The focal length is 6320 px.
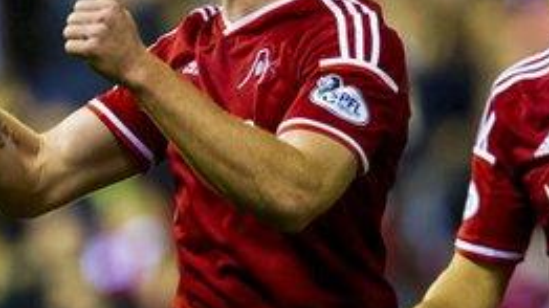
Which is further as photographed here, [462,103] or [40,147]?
[462,103]

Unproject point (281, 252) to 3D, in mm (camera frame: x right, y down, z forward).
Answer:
(17, 227, 14556)

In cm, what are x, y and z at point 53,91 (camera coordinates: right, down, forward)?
(-109, -31, 3119)

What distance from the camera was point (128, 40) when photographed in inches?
536

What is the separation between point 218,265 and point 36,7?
57.3 ft

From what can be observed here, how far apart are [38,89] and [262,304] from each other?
16.8m

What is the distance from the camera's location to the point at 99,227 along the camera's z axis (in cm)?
2967

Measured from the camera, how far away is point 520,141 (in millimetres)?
15924

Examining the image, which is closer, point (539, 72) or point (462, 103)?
point (539, 72)

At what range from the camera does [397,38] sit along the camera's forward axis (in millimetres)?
14763

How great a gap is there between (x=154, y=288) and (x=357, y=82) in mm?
14104

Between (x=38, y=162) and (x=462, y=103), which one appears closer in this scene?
(x=38, y=162)

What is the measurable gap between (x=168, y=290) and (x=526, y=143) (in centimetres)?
1261

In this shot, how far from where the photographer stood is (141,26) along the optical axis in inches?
1195

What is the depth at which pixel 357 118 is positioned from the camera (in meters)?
14.3

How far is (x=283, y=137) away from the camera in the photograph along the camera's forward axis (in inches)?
558

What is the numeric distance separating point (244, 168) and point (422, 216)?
15849 millimetres

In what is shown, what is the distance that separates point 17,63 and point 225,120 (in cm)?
1796

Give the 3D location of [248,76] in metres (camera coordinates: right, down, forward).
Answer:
(-0.06, -0.18, 14.79)

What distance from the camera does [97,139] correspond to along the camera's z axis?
15482 mm

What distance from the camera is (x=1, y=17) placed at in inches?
1259
